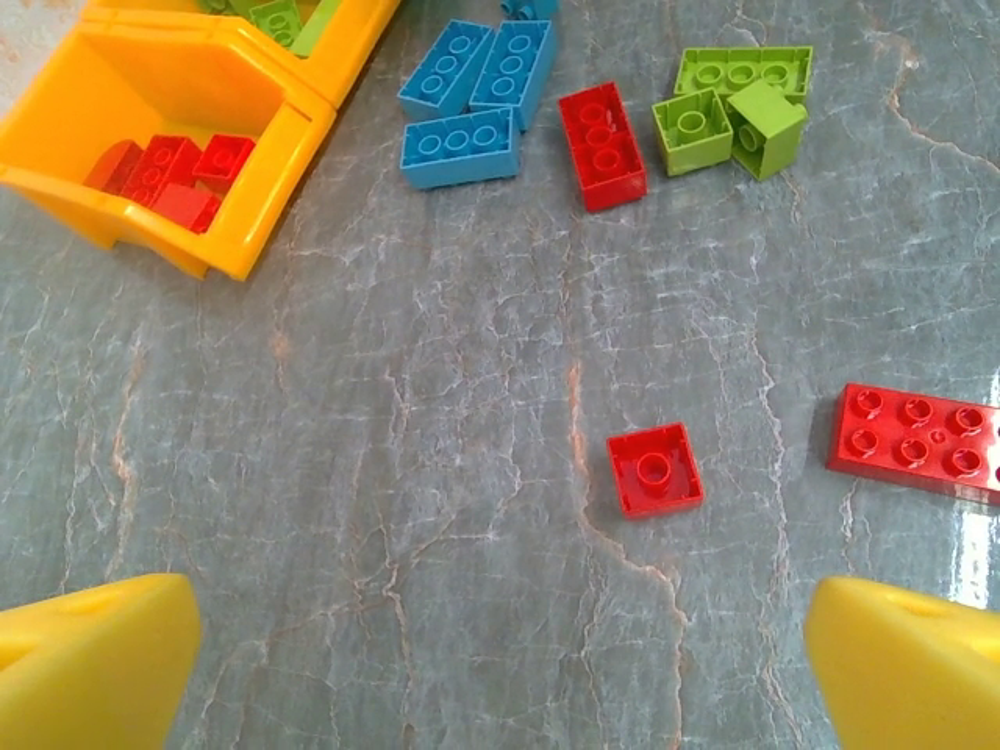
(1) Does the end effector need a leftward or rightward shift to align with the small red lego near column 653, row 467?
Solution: Hmm, right.
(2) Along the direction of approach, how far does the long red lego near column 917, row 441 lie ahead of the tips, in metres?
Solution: Around 0.125 metres forward.
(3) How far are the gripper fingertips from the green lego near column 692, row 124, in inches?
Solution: Estimated at 11.3 inches.
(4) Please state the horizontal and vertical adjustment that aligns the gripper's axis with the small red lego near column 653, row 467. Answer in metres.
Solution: The gripper should go 0.063 metres right and 0.071 metres down.
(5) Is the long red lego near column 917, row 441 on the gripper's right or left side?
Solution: Right, that's it.
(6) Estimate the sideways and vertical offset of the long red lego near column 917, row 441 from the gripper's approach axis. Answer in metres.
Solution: Aligning the claw with the long red lego near column 917, row 441 in gripper coordinates takes 0.154 metres right and 0.047 metres down.
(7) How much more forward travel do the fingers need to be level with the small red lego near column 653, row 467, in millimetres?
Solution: I'd say 141 millimetres.
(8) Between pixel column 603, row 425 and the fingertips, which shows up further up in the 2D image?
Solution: In the 2D image, pixel column 603, row 425 appears further up.
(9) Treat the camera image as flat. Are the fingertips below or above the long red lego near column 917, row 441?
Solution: The fingertips appear below the long red lego near column 917, row 441 in the camera image.
